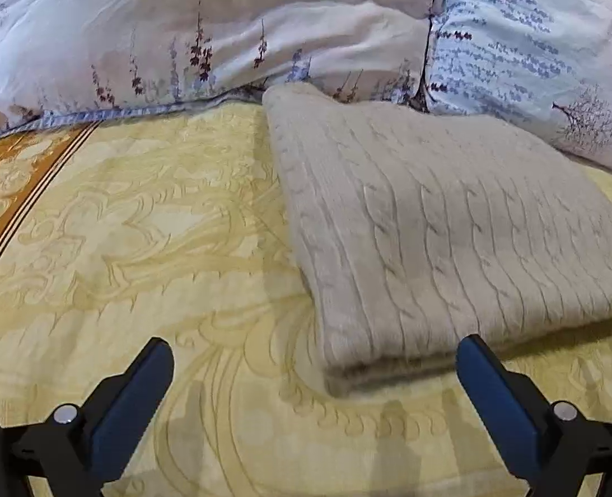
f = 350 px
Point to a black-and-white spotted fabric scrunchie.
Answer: not in frame
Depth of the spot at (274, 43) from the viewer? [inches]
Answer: 10.4
